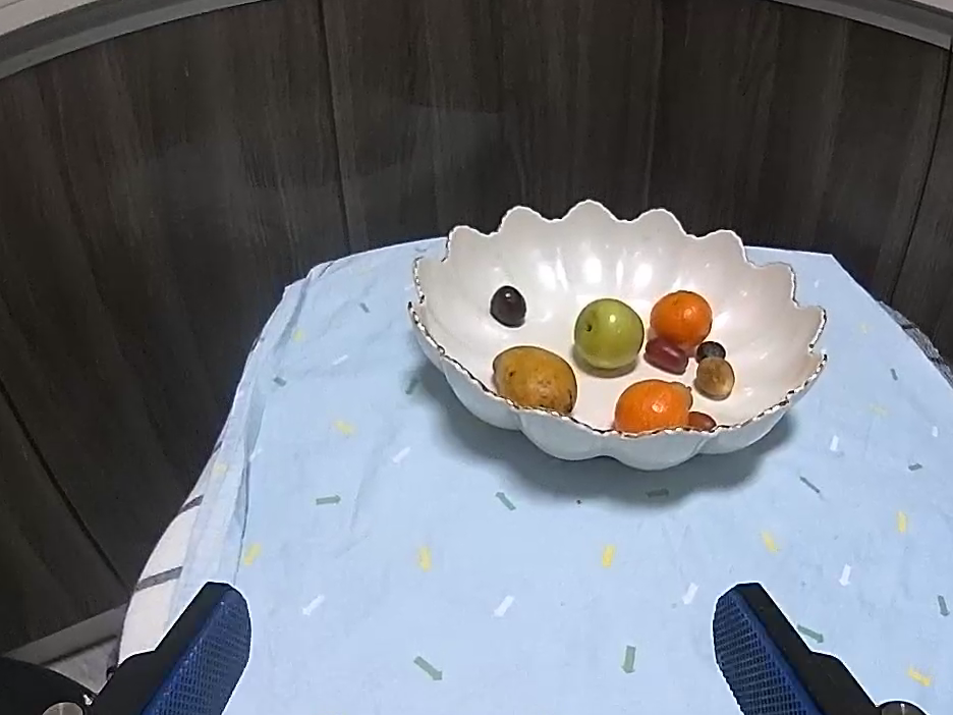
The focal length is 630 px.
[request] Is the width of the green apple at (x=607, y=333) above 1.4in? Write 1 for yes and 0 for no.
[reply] 1
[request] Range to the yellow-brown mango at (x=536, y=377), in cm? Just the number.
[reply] 36.6
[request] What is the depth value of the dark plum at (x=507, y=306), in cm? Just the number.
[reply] 46.1
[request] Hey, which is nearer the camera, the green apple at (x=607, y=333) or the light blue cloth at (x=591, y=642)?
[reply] light blue cloth
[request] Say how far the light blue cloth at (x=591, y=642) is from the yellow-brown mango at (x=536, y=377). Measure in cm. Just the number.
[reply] 15.6
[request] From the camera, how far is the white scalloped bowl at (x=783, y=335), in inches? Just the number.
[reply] 16.0
